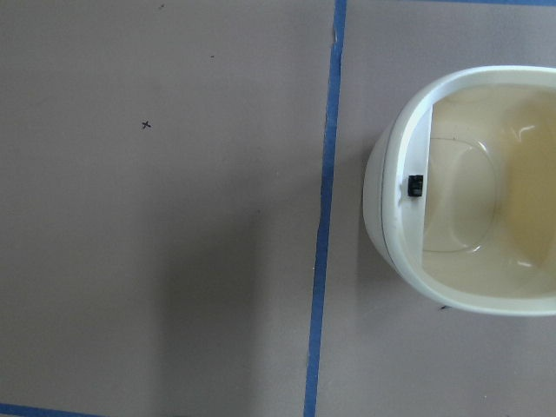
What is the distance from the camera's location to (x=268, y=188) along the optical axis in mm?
360

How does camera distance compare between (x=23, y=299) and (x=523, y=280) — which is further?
(x=23, y=299)

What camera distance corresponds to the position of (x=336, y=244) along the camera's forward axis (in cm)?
35.7

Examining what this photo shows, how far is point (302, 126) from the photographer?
1.170ft

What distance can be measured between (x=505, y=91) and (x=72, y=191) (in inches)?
14.04

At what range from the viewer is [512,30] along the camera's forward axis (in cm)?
34.2

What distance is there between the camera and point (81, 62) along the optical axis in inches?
14.59

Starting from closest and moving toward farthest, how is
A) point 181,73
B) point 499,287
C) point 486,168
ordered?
1. point 499,287
2. point 486,168
3. point 181,73

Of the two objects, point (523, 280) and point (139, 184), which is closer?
point (523, 280)

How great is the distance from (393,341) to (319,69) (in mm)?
250

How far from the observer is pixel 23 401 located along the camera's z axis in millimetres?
382

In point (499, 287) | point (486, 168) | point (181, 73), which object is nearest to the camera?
point (499, 287)

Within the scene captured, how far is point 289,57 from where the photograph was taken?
35.6 centimetres

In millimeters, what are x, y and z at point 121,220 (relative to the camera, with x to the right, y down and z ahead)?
(-146, 12, 371)

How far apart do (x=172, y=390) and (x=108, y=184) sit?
0.654 ft

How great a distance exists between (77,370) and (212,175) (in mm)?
224

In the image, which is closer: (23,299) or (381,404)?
(381,404)

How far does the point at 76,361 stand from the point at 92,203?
15.0 centimetres

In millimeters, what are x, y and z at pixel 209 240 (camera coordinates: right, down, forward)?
(-63, 30, 365)

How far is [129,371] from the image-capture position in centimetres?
37.3

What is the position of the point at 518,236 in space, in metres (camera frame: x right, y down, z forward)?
(0.189, 0.023, 0.316)

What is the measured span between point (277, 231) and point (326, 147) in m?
0.087

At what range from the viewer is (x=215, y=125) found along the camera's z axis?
36.3 centimetres
